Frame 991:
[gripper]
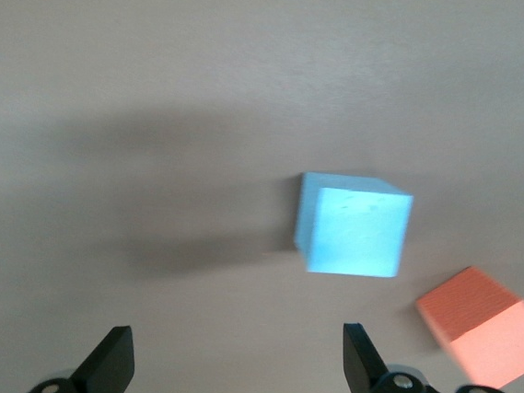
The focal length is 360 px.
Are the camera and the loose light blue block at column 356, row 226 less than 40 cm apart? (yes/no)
Yes.
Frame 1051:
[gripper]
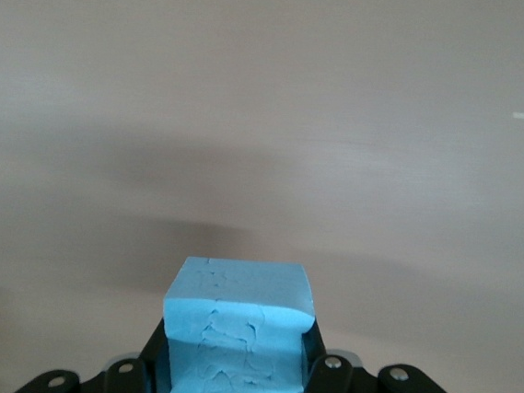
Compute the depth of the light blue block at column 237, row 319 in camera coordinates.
From the viewpoint of this photo, the light blue block at column 237, row 319 is 13.3 cm away.
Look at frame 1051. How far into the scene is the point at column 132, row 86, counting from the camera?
In camera coordinates, the point at column 132, row 86 has a depth of 28.6 cm.
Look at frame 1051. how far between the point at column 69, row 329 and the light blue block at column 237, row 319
A straight line from the point at column 69, row 329 to the light blue block at column 237, row 319 would be 24.5 cm long.
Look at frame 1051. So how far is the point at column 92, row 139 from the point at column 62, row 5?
The real-world distance between the point at column 92, row 139 and the point at column 62, row 5 is approximately 10.7 cm.
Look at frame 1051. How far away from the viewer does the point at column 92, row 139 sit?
In camera coordinates, the point at column 92, row 139 has a depth of 29.1 cm.
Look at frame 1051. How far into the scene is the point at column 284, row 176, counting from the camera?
Along the camera's viewing axis, the point at column 284, row 176 is 29.0 cm out.
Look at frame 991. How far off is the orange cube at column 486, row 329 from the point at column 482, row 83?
The point at column 482, row 83 and the orange cube at column 486, row 329 sit about 18.7 cm from each other.
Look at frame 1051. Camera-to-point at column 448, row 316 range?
Relative to the camera, the point at column 448, row 316 sits at a depth of 29.8 cm.
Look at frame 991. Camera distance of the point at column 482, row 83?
The z-distance from the camera to the point at column 482, row 83 is 27.5 cm.
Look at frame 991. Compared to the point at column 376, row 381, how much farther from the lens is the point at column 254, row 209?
Behind the point at column 376, row 381, at a greater camera distance, sits the point at column 254, row 209, by 17.5 cm.
